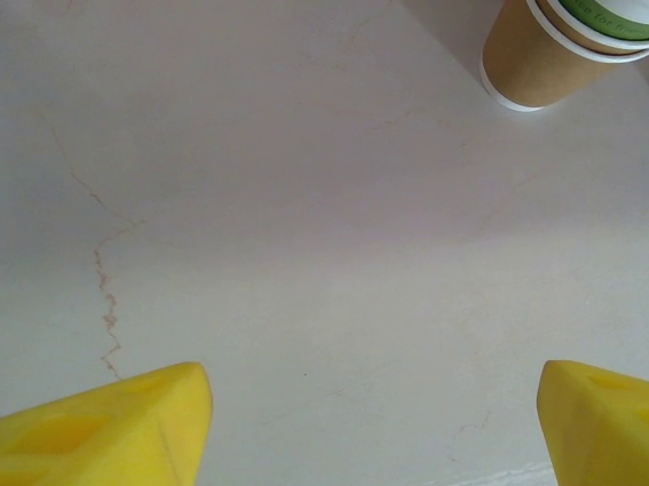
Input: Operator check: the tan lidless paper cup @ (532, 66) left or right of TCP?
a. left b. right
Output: b
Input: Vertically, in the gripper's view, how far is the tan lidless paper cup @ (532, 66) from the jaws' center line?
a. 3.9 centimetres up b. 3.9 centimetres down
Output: a
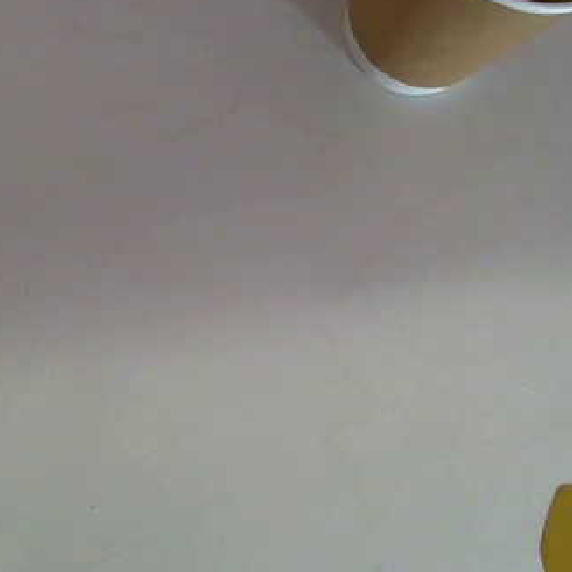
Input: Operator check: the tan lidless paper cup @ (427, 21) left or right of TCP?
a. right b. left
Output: a
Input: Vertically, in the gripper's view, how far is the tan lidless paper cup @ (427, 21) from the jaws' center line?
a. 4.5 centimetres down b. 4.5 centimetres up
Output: b
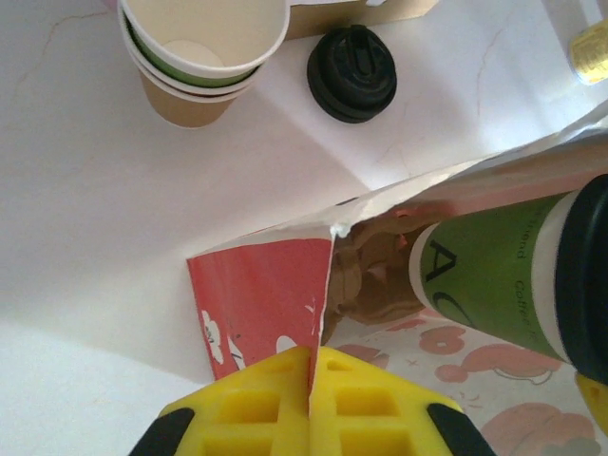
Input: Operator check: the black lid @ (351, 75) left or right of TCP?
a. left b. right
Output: b
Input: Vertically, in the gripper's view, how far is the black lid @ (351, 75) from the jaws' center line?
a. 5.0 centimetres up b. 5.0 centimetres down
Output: a
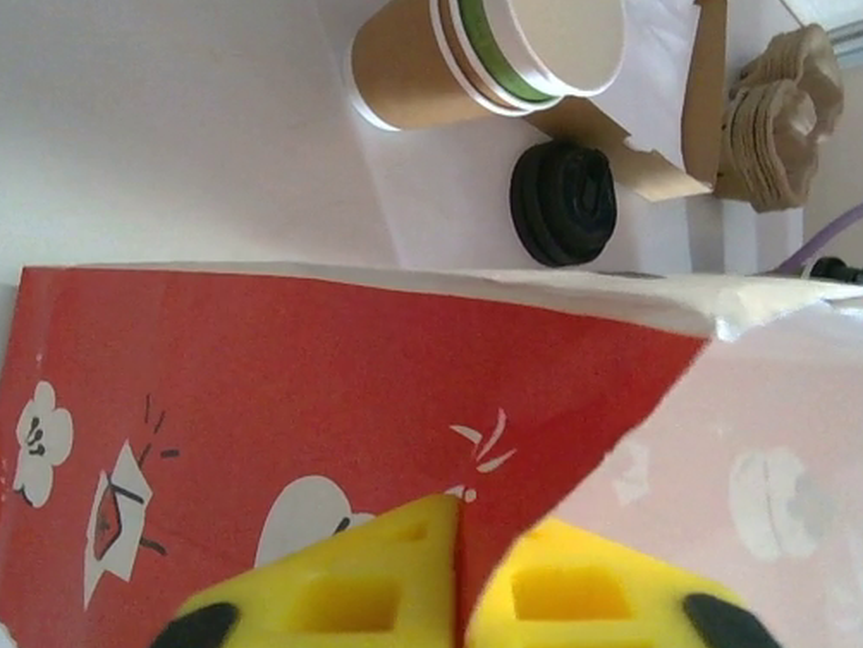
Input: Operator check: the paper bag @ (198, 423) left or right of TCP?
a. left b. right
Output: a
